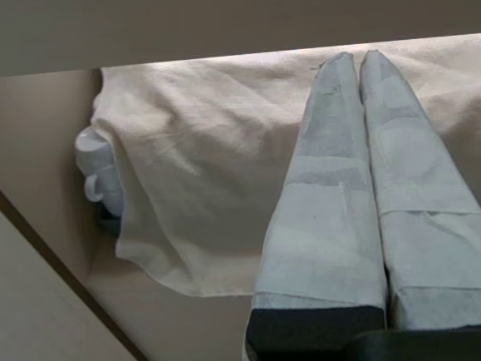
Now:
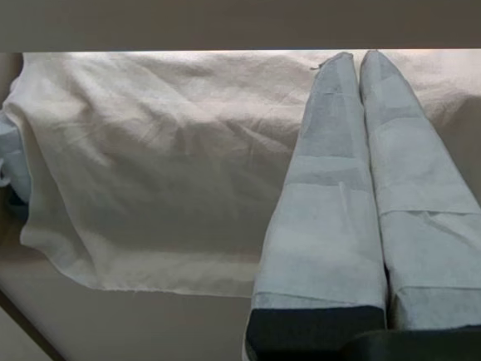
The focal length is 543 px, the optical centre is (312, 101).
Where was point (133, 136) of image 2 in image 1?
[221, 143]
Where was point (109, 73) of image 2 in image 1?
[191, 82]
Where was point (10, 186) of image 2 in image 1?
[102, 201]
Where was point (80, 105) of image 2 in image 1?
[165, 116]
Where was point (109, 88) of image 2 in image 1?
[192, 97]
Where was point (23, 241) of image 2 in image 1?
[119, 254]
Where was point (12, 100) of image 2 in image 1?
[99, 116]
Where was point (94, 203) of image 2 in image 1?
[185, 211]
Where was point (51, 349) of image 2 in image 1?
[144, 359]
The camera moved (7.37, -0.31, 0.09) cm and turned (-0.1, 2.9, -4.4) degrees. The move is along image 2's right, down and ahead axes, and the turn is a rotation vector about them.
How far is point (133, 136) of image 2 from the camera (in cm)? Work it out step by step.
Same point in image 1: (221, 143)
Lens distortion: small
With the camera's turn undone = (221, 143) rotated by (0.1, -2.9, 4.4) degrees = (190, 134)
Shift in x = 190 − 133 = 57 px
Pixels from centre = 190 − 312 = -122 px
Depth = (focal length × move right − pixels from centre × move ahead) ÷ shift = (543 × 7.37 − (-122) × 0.09) ÷ 57 = (4001.91 − (-10.98)) ÷ 57 = 4012.89 ÷ 57 = 70.4 cm
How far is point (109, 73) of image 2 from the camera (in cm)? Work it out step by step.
Same point in image 1: (191, 82)
Lens distortion: small
With the camera's turn undone = (191, 82) rotated by (0.1, -2.9, 4.4) degrees = (164, 70)
Shift in x = 164 − 109 = 55 px
Pixels from centre = 164 − 312 = -148 px
Depth = (focal length × move right − pixels from centre × move ahead) ÷ shift = (543 × 7.37 − (-148) × 0.09) ÷ 55 = (4001.91 − (-13.32)) ÷ 55 = 4015.23 ÷ 55 = 73.0 cm
